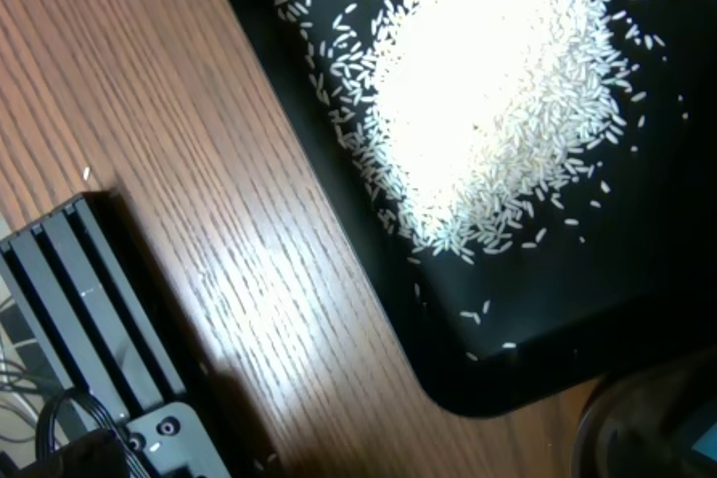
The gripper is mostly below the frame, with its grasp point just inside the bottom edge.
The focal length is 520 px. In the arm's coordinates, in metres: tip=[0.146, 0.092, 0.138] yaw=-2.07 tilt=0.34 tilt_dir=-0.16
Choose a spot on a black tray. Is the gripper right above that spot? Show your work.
Black tray: pixel (614, 301)
Where the gripper would land: (395, 314)
Error right in the picture ~ 0.094 m
Error up in the picture ~ 0.003 m
Picture right, in the arm's axes = (cos(yaw), sin(yaw)) = (cos(-2.07), sin(-2.07)) = (-0.479, -0.878)
Picture up, in the arm's axes = (-sin(yaw), cos(yaw)) = (0.878, -0.479)
Move = error right * picture right + error up * picture up = 0.094 * (-0.479, -0.878) + 0.003 * (0.878, -0.479) = (-0.042, -0.084) m
Goal = tip + move = (0.146, 0.092) + (-0.042, -0.084) = (0.104, 0.008) m
Distance to move = sqrt((-0.042)**2 + (-0.084)**2) = 0.094 m
Lined up (within 0.02 m)? 0.094 >= 0.02, so no
